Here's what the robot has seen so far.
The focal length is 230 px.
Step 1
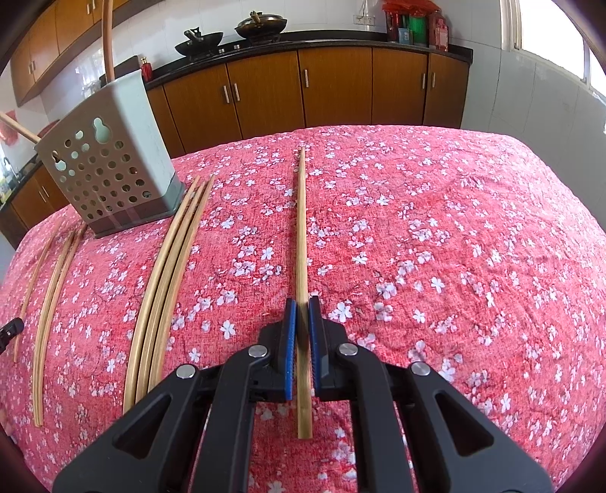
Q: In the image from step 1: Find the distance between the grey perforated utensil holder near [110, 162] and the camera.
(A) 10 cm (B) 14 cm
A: B
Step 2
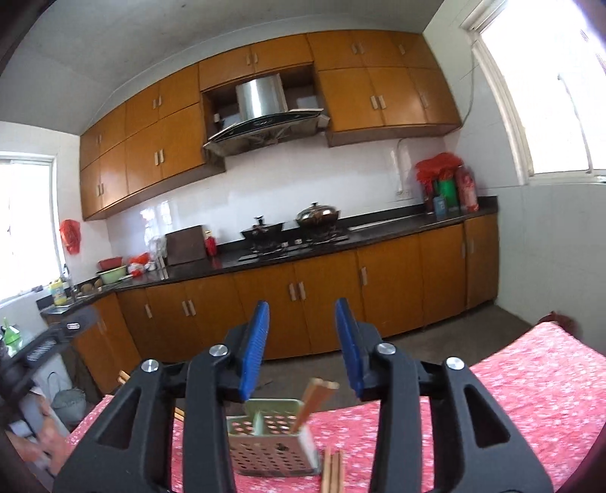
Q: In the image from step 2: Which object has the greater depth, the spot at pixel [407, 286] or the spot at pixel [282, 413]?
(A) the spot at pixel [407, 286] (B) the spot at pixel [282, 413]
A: A
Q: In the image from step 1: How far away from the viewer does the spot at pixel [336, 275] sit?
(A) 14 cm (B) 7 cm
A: A
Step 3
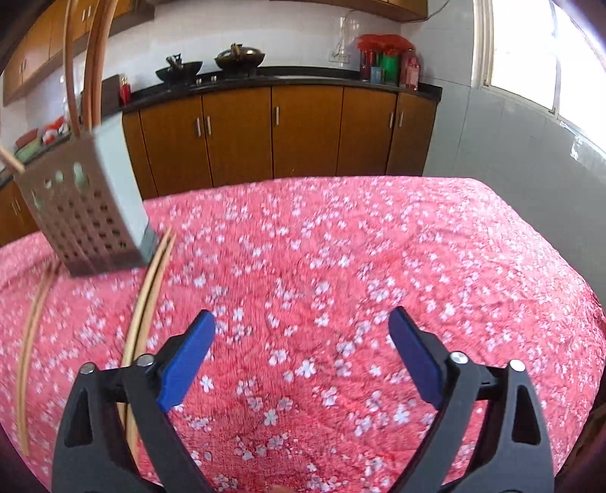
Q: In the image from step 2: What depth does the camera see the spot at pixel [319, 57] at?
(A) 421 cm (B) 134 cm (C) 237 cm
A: B
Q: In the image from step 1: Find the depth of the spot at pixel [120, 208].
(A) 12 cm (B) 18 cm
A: B
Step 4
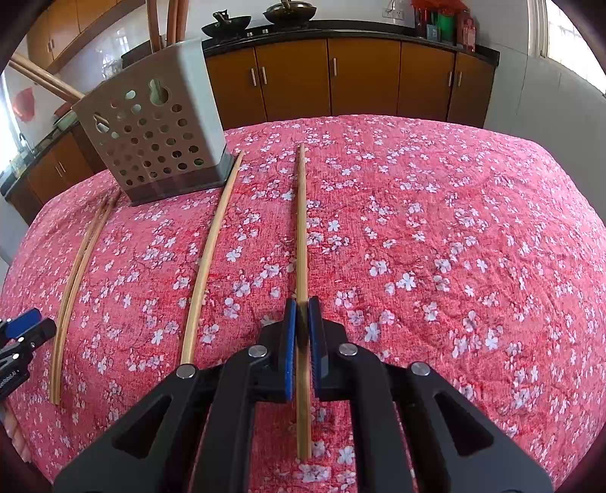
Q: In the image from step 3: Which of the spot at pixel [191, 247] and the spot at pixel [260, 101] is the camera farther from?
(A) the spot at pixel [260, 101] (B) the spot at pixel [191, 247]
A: A
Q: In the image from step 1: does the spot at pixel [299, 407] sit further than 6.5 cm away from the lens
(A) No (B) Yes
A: B
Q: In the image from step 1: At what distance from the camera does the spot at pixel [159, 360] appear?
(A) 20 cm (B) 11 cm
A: B
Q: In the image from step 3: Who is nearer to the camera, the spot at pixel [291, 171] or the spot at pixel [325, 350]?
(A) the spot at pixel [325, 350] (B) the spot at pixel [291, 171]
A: A
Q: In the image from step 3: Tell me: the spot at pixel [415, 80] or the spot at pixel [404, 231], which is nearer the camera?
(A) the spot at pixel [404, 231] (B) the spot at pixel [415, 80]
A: A
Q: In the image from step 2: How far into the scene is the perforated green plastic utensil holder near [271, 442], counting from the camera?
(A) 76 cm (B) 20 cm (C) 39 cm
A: B
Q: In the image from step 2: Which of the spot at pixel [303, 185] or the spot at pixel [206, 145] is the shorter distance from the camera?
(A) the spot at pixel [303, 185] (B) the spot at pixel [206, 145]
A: B
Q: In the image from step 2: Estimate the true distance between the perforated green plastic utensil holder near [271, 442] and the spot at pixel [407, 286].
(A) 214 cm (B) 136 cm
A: B
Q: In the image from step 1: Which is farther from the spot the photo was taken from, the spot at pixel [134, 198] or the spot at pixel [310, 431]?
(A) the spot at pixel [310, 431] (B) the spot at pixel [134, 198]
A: B
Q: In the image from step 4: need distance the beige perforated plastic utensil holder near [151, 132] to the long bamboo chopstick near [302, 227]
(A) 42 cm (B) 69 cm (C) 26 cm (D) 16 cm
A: D
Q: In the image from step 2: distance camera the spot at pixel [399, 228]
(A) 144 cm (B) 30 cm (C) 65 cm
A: A
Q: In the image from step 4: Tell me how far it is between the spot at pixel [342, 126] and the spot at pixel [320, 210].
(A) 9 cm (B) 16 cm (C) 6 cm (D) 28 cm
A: B
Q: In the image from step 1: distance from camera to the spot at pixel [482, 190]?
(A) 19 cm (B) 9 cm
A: A
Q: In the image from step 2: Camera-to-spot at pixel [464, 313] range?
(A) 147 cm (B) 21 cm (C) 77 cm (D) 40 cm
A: A
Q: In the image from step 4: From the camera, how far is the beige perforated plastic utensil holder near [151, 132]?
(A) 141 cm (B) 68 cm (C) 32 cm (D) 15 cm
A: D
